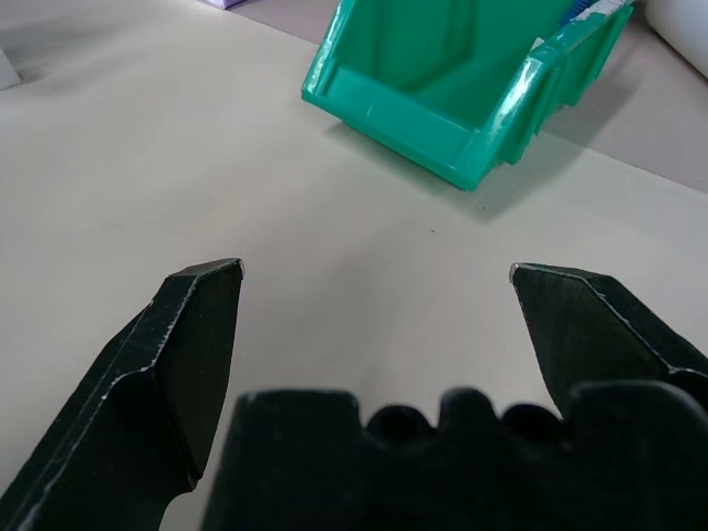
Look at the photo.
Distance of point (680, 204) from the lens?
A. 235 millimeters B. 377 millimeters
A. 235 millimeters
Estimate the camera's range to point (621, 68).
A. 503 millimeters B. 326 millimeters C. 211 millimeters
B. 326 millimeters
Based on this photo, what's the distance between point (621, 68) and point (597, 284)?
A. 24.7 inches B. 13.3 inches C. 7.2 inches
B. 13.3 inches
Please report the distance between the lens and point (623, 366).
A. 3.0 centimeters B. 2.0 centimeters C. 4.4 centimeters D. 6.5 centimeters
D. 6.5 centimeters
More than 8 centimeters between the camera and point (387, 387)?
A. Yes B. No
A. Yes
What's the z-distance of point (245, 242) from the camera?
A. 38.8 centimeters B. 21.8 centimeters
B. 21.8 centimeters
